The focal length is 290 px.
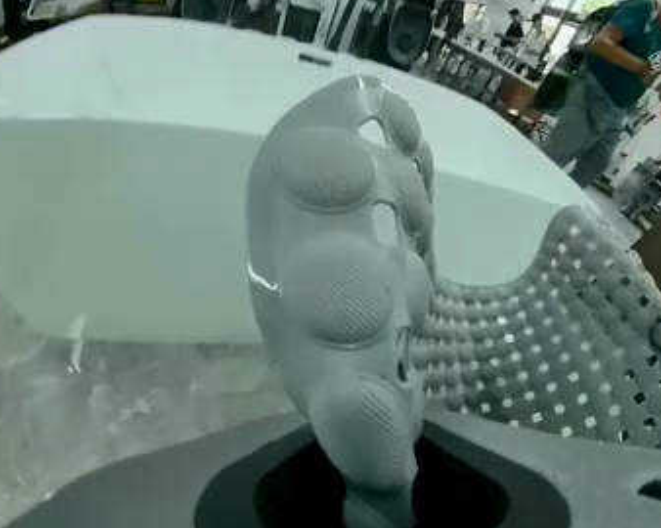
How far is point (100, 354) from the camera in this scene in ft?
2.020

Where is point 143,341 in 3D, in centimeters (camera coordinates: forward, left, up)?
(67.5, 46.7, -19.0)

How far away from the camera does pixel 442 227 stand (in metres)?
0.567

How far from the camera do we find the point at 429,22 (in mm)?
1765

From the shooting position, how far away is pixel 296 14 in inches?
76.06

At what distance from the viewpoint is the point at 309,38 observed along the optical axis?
2087 millimetres

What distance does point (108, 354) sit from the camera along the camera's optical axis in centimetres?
62.4

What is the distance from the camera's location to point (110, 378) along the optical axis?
59.3 cm

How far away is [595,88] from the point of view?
1054 mm

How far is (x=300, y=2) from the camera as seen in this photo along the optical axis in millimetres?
1865
